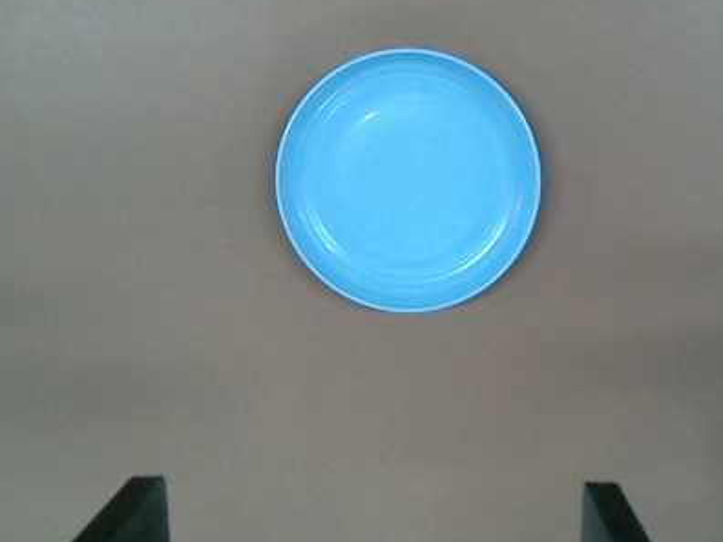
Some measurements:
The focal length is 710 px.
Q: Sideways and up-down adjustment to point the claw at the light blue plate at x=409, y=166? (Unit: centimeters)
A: Right by 0.0 cm / up by 7.3 cm.
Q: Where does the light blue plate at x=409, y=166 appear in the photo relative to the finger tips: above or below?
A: Above.
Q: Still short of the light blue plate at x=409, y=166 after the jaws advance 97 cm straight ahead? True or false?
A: False.
